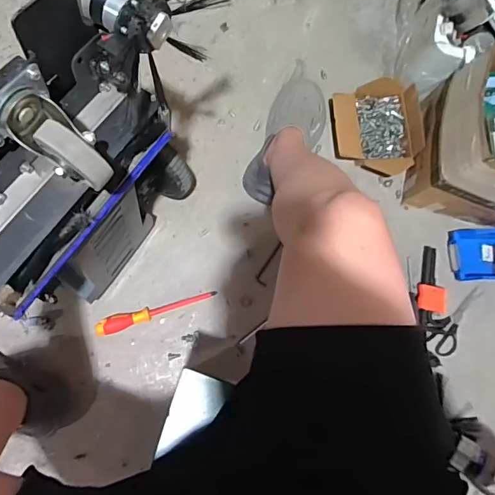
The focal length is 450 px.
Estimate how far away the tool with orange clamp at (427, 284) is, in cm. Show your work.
Opposite edges: (428, 246), (427, 323)
Real span parallel to the image plane ≈ 16.2 cm
Span in pixels = sqrt((428 - 427)^2 + (323 - 246)^2) = 77 px
Distance = focal length * real span / span in pixels = 450 * 16.2 / 77 = 94.7 cm
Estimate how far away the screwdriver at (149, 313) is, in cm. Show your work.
Opposite edges: (95, 331), (214, 291)
Real span parallel to the image plane ≈ 26.0 cm
Span in pixels = sqrt((214 - 95)^2 + (331 - 291)^2) = 126 px
Distance = focal length * real span / span in pixels = 450 * 26.0 / 126 = 92.9 cm
